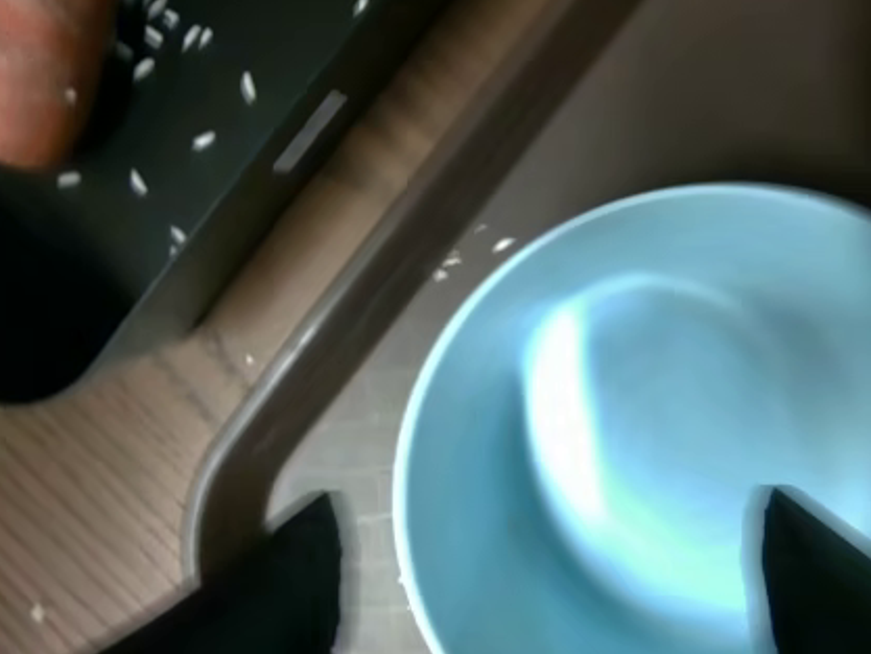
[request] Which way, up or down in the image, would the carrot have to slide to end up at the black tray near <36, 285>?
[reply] Down
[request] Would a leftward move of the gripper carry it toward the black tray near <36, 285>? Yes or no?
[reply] Yes
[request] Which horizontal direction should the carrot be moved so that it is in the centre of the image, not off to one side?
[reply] Right
